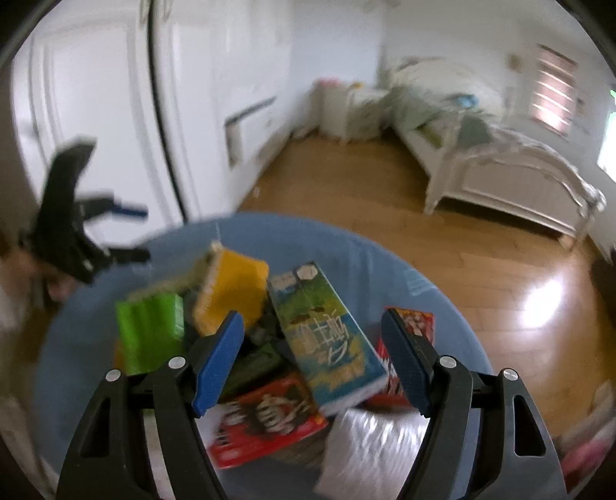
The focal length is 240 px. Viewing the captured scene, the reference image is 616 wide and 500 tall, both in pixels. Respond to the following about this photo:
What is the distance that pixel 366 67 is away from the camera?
213.6cm

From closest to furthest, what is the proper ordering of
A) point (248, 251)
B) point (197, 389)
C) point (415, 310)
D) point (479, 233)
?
1. point (197, 389)
2. point (415, 310)
3. point (248, 251)
4. point (479, 233)

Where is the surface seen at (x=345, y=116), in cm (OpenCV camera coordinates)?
(35.7, -137.2, 202.5)

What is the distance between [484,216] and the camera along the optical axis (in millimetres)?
1440

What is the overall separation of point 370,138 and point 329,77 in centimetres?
83.8

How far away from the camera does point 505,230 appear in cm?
134.0

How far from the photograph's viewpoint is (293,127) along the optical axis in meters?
2.243

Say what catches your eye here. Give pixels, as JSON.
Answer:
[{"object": "carton", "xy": [328, 345]}]

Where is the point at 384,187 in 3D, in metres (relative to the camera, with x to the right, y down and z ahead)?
(0.548, -0.499, 1.618)

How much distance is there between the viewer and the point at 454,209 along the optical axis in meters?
1.480

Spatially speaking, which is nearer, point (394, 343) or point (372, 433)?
point (394, 343)

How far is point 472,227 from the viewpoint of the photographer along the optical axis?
4.362 ft

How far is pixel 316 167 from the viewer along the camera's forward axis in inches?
71.14

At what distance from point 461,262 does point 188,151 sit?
1.358 meters

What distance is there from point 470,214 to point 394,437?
1.763 meters

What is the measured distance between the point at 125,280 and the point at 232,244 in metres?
0.166

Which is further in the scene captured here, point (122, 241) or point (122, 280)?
point (122, 241)

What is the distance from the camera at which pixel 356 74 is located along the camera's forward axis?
2149 mm
